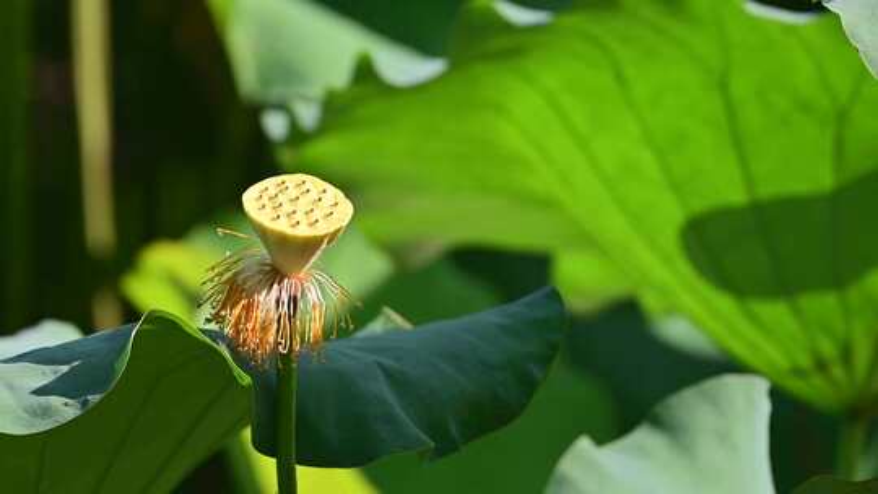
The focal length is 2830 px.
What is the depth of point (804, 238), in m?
1.50
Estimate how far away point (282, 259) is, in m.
1.04
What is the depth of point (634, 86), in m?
1.53
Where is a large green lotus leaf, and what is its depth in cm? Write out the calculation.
Location: (417, 384)
Edge pixels: (254, 439), (560, 338)
Size in pixels = sqrt((560 - 254)^2 + (439 - 338)^2) = 322 px
True size: about 13.0 cm
Distance = focal length * true size / size in pixels = 2830 * 13.0 / 322 = 114.3 cm
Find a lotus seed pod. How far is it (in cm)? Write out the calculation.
Location: (296, 218)
Edge pixels: (244, 212), (348, 221)
Size in pixels = sqrt((348 - 244)^2 + (221 - 212)^2) = 104 px
True size: about 3.8 cm
Distance = focal length * true size / size in pixels = 2830 * 3.8 / 104 = 103.4 cm
